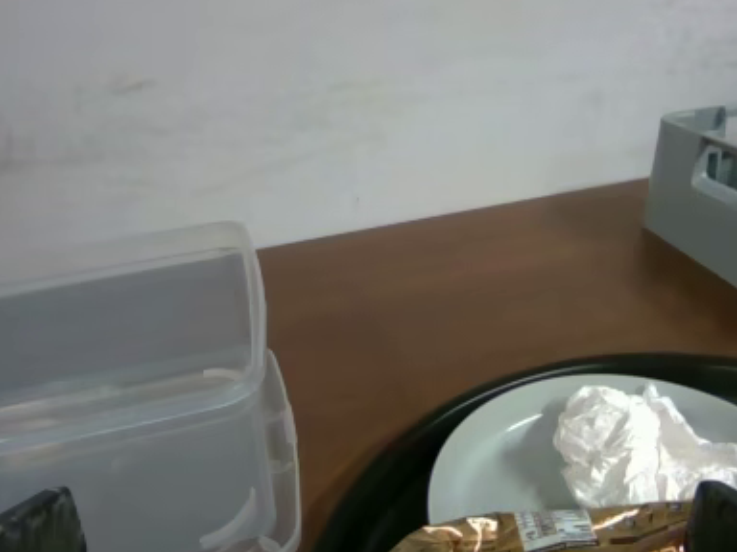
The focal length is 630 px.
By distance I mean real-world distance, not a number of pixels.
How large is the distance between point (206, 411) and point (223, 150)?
1.280 ft

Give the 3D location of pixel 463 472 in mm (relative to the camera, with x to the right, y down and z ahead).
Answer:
(50, 102, 319)

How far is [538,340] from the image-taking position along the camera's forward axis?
443 mm

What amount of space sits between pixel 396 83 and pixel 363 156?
0.248ft

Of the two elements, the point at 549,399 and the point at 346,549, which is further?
the point at 549,399

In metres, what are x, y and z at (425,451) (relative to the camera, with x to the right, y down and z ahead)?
(0.031, 0.094, 0.329)

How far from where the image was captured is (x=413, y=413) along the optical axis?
386 millimetres

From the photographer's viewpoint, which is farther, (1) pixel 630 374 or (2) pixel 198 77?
(2) pixel 198 77

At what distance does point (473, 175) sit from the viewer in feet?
2.156

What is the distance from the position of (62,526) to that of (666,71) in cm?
72.2

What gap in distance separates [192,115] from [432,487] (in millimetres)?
412

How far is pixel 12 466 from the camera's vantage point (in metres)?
0.243

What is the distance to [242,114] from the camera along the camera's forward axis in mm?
581

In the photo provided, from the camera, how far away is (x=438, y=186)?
0.654m

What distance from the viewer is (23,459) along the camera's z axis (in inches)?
9.50

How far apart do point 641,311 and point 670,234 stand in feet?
0.402

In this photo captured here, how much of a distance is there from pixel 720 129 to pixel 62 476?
0.576 meters

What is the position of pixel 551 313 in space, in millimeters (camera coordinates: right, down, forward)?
(141, 29, 473)

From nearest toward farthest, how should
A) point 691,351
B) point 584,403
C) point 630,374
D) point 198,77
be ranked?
point 584,403
point 630,374
point 691,351
point 198,77

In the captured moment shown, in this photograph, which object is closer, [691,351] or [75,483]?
[75,483]

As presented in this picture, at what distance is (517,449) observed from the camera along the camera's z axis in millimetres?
333

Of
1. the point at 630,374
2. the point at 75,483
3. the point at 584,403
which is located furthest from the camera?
the point at 630,374

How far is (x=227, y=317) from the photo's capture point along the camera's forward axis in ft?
1.404
